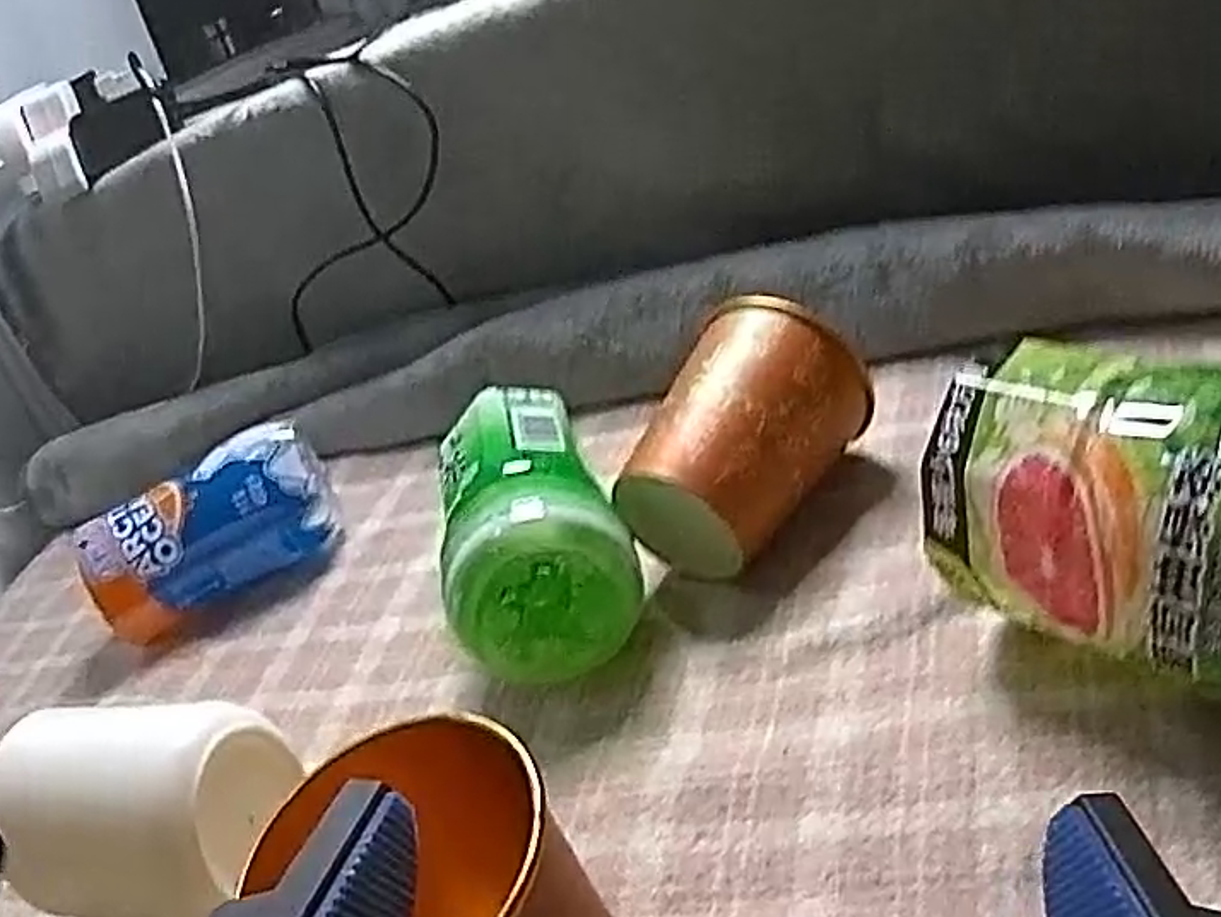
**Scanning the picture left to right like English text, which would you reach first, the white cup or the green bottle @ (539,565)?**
the white cup

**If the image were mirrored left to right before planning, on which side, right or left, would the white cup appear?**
right

